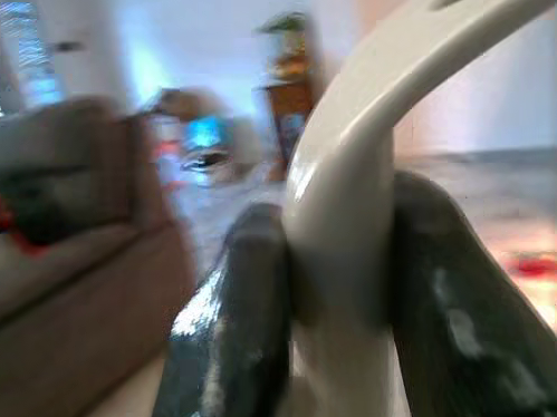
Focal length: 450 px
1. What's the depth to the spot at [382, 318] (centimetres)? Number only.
8.4
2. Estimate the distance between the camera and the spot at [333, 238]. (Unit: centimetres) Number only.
7.4
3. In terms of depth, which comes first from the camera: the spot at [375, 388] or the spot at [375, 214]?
spot at [375, 214]
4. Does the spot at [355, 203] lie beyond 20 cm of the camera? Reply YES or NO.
NO
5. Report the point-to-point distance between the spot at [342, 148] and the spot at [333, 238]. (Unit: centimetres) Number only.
1.5
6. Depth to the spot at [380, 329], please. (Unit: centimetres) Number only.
8.6
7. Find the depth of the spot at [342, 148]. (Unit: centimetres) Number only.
6.8
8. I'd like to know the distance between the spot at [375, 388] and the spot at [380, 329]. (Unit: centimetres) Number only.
2.0
